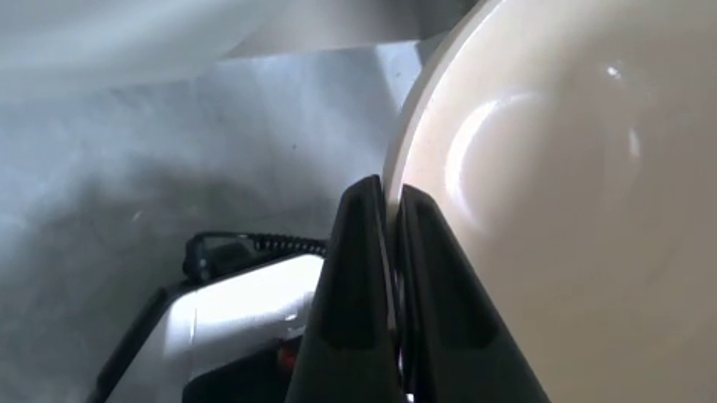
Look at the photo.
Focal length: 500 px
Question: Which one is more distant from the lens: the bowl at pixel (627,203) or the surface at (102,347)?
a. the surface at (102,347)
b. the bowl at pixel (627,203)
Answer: a.

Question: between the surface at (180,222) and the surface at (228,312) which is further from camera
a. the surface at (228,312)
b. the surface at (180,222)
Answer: b.

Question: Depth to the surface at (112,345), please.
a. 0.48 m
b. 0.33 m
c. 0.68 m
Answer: c.

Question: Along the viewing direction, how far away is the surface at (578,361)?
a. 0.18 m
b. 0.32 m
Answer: a.

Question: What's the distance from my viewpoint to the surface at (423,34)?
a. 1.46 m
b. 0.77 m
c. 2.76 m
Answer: b.

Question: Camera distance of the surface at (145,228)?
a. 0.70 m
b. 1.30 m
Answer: a.

